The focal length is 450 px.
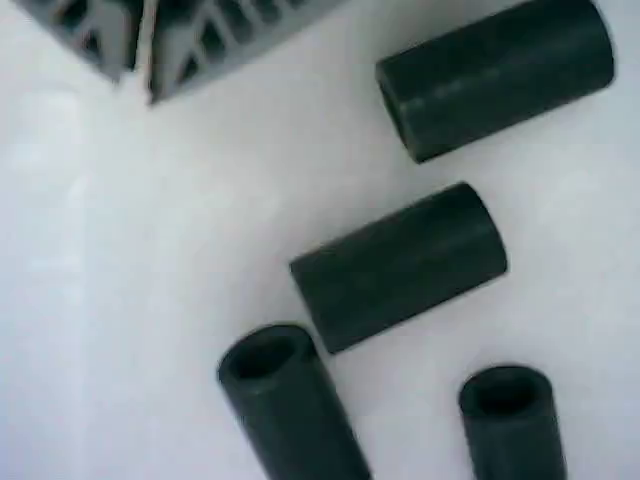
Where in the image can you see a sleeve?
[401,264]

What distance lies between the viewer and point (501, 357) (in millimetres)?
159

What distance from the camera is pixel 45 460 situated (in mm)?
159
